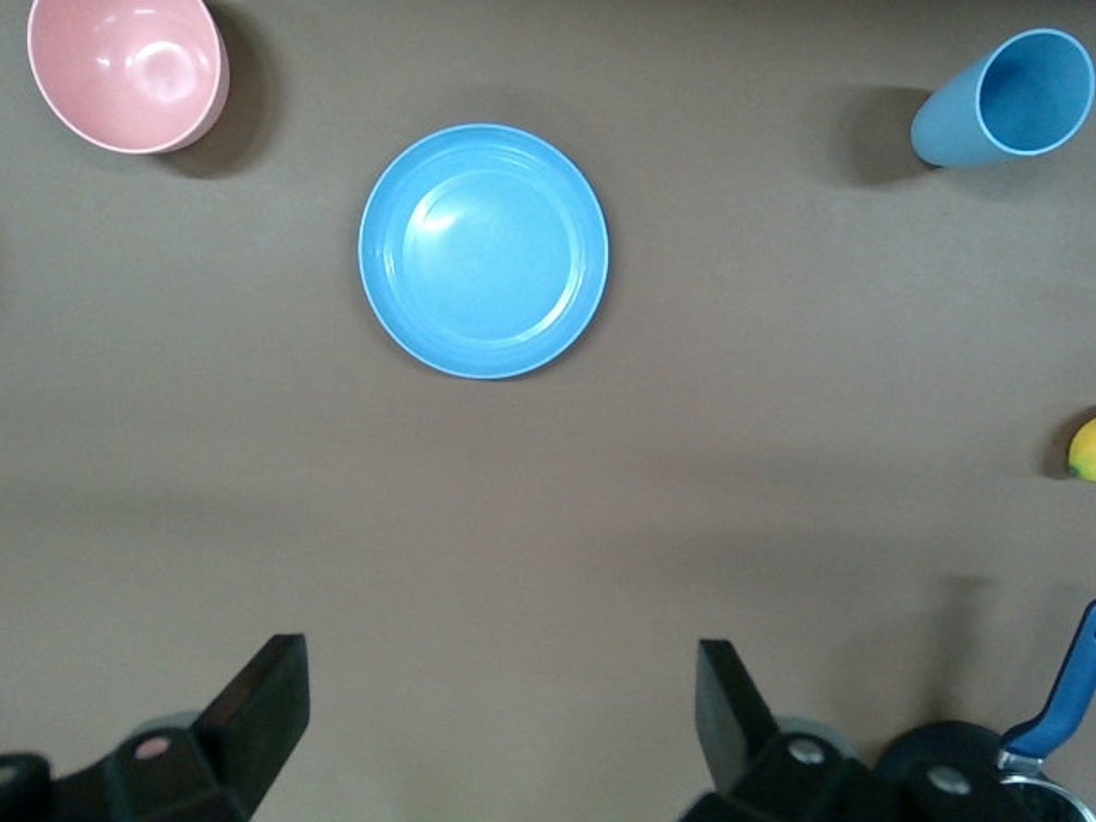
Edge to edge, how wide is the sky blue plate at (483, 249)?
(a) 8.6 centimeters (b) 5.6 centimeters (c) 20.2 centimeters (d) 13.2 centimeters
(c)

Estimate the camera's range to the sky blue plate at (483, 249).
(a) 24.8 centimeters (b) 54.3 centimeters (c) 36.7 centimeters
(b)

